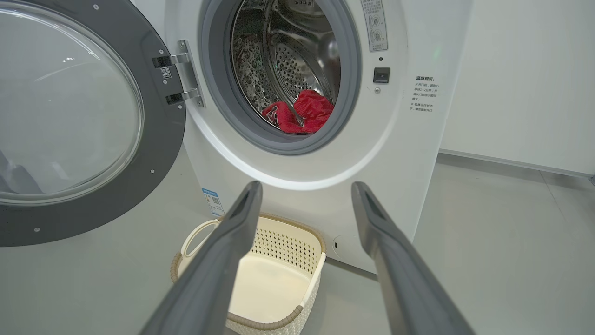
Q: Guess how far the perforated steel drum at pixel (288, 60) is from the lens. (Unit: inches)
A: 29.4 inches.
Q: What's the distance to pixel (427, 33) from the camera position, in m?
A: About 0.265 meters from the camera.
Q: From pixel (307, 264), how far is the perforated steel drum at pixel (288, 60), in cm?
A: I get 62.7 centimeters.
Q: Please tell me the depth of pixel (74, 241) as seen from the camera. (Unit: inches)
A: Roughly 28.0 inches.
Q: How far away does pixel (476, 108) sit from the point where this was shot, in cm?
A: Its depth is about 76.6 centimeters.
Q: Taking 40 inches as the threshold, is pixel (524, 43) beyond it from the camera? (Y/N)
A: N
